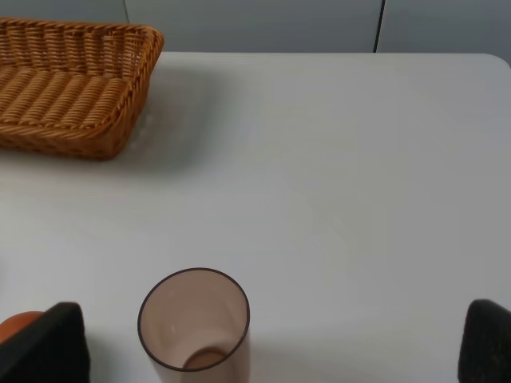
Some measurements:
From the hand's current position, the brown cup is to the left.
Only counting the approach direction, the brown cup is forward of the fingertip plane by 18.7 cm.
